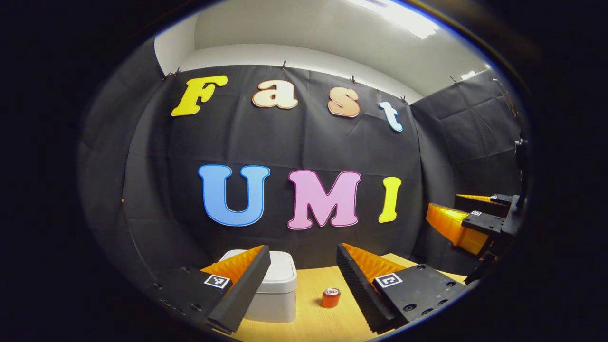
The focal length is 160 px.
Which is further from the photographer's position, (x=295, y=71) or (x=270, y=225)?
(x=295, y=71)

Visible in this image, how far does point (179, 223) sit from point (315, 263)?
77.3 centimetres

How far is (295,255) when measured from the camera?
68.4 cm

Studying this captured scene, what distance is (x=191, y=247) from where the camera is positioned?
1.836ft

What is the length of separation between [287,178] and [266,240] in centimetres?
35.0

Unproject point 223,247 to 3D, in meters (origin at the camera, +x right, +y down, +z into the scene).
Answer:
(-0.400, 0.406, 0.602)

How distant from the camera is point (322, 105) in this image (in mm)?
737

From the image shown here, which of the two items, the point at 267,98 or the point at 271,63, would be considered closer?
the point at 267,98

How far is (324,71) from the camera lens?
2.969ft

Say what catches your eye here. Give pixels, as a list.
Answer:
- white desktop bin [278, 290]
- small red pop can [331, 298]
- wooden table [311, 320]

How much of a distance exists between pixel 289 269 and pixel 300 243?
370 mm

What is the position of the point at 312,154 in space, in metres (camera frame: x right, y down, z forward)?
(0.042, -0.113, 0.699)

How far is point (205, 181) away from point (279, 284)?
55.7 centimetres

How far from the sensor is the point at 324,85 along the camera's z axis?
76.0cm

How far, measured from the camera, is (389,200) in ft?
2.553

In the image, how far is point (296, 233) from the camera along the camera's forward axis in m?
0.679

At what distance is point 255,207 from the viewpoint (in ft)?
2.071

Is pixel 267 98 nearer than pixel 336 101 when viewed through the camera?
Yes
